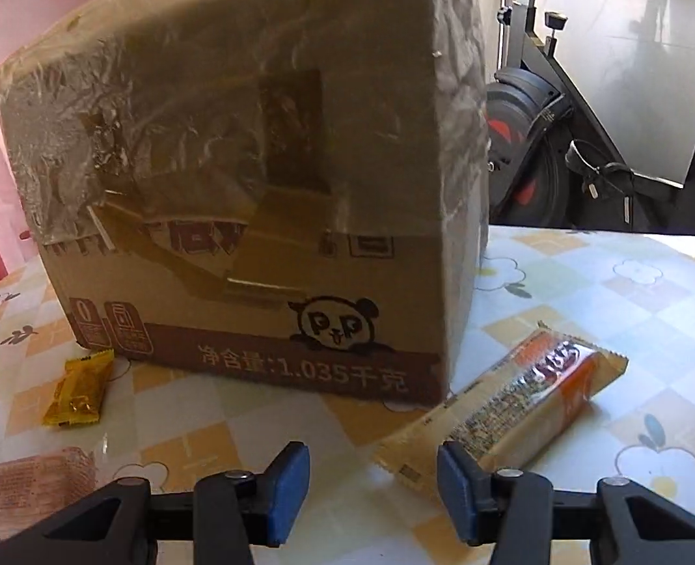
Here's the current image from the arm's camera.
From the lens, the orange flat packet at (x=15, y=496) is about 16 centimeters away.
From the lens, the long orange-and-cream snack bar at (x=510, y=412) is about 19 centimeters away.
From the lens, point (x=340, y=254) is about 21 centimeters away.
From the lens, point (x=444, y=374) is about 23 centimeters away.
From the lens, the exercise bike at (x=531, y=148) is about 108 centimeters away.
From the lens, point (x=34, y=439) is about 26 centimeters away.
